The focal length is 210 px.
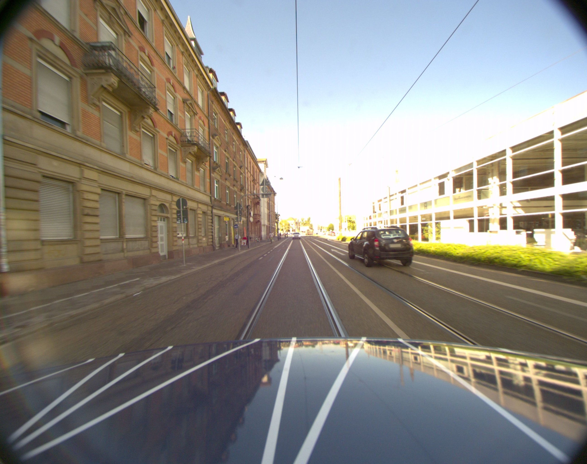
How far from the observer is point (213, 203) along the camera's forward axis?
18.8 m

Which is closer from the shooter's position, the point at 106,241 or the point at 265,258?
the point at 106,241

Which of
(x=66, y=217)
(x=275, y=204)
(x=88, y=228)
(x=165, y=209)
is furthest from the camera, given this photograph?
(x=275, y=204)

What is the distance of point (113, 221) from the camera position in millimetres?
8789

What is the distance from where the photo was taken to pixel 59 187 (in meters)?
6.82

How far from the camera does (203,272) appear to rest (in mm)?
9633

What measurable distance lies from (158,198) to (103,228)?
3.49 metres

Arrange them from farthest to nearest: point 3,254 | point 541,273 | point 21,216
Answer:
point 541,273 > point 21,216 > point 3,254

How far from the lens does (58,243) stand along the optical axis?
6.75 meters

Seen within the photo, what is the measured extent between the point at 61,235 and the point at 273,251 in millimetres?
13449

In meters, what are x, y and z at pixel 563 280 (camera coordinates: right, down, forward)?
(7.37, 1.27, 5.65)

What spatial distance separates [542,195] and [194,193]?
2048cm

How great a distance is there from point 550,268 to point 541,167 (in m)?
13.6

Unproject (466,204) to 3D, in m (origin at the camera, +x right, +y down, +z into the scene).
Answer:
(12.33, -2.13, 14.82)

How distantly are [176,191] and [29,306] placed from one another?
9154 millimetres

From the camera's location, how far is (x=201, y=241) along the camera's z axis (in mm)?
16263

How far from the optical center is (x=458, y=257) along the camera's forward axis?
31.3 feet

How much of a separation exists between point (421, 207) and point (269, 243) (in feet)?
65.8

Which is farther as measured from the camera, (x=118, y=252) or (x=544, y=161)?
(x=544, y=161)

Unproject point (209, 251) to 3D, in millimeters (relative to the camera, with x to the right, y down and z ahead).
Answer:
(-7237, 1436, 17555)

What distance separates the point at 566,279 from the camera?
18.6 feet

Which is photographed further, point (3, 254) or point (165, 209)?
point (165, 209)

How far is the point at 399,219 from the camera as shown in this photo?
24877 millimetres
